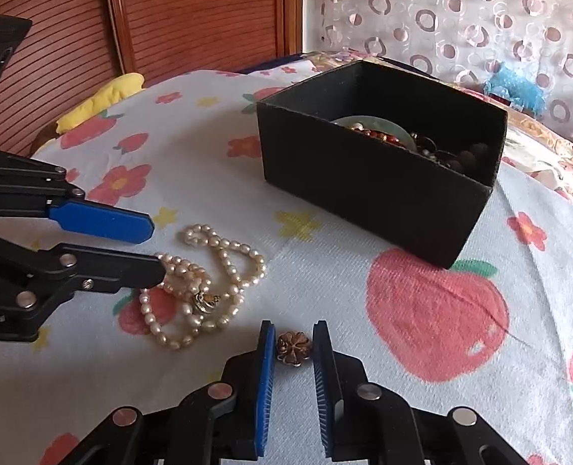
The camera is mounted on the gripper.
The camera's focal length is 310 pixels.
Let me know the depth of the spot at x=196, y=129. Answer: 26.2 cm.
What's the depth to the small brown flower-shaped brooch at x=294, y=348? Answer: 12.0 cm.
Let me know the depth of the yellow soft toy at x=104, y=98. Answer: 49.2 cm.
